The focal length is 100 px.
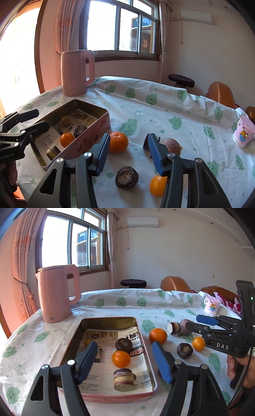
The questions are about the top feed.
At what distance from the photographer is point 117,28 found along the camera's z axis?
1.100 meters

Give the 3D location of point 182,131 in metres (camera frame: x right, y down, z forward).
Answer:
(0.152, 0.059, 0.242)

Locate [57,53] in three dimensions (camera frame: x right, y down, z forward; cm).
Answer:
(-72.9, -57.3, 67.6)

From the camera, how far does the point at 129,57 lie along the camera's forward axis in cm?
143.5

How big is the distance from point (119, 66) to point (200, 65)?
1.832 metres

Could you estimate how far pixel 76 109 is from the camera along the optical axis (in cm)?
30.4

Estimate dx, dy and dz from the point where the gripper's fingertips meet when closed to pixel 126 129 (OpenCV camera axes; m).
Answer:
(-0.007, 0.012, 0.118)

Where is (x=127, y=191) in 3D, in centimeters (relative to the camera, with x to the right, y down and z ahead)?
(-0.1, 13.1, 11.9)

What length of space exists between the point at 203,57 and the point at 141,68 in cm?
152.5

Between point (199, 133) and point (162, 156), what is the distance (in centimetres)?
24.3

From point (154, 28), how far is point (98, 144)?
8.159 ft

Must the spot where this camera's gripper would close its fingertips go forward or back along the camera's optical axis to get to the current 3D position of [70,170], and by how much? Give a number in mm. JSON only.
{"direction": "back", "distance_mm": 69}

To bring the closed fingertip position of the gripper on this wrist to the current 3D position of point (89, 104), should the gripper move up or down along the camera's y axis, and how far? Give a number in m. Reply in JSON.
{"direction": "up", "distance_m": 0.053}

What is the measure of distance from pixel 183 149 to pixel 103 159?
19.2cm

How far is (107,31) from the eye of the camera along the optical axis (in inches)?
41.95

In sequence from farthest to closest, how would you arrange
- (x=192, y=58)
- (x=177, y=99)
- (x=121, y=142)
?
(x=192, y=58) > (x=177, y=99) > (x=121, y=142)

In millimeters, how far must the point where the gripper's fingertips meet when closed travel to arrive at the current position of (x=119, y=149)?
61

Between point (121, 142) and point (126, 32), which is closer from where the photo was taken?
point (121, 142)

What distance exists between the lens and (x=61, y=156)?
0.399 ft

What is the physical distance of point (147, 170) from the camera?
6.07 inches

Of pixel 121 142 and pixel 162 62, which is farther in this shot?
pixel 162 62

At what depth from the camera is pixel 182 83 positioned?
5.524 feet

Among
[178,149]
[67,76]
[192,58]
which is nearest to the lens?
[178,149]

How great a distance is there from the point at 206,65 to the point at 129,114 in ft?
7.778

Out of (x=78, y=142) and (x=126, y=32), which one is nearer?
(x=78, y=142)

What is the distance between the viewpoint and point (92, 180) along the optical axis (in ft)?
0.429

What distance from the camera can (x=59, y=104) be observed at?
340 millimetres
